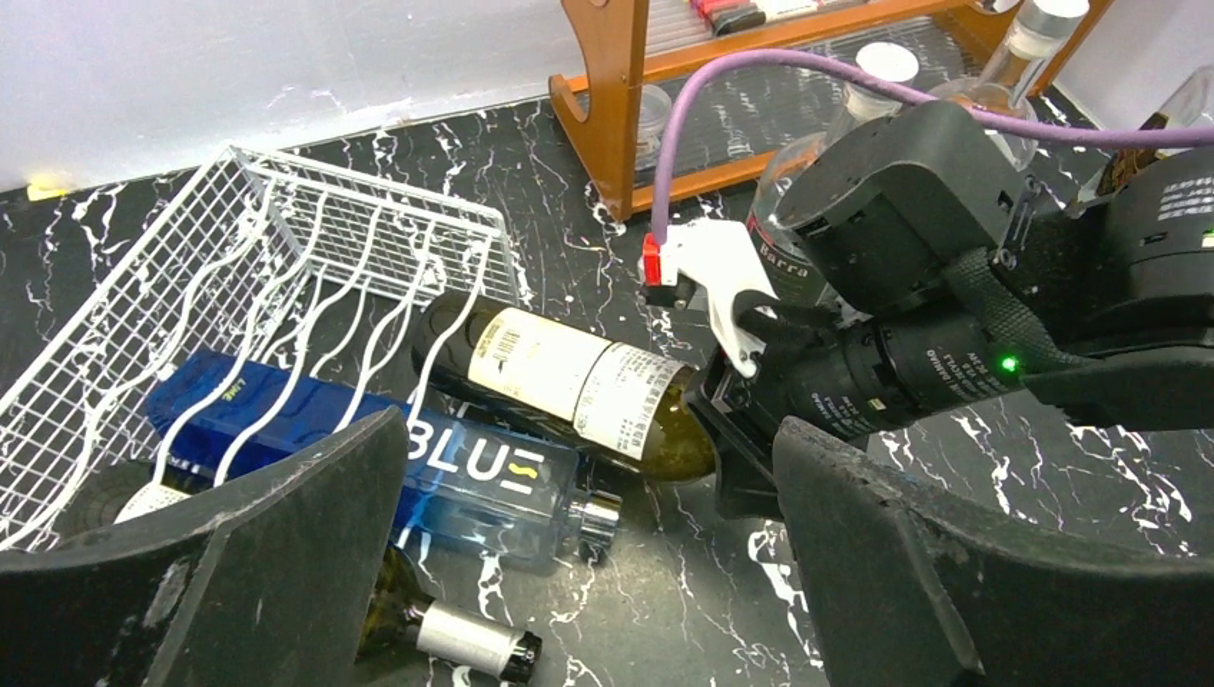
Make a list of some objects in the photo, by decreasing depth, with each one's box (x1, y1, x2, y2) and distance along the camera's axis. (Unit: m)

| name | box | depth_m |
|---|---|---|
| clear glass jar | [634, 84, 673, 170] | 0.539 |
| wooden spice rack | [548, 0, 1112, 220] | 0.515 |
| blue glass bottle | [143, 351, 620, 567] | 0.370 |
| clear bottle | [392, 418, 621, 571] | 0.367 |
| clear bottle | [931, 0, 1089, 170] | 0.365 |
| dark green wine bottle | [411, 292, 716, 481] | 0.363 |
| clear bottle | [358, 547, 543, 684] | 0.356 |
| dark green wine bottle | [56, 461, 543, 684] | 0.356 |

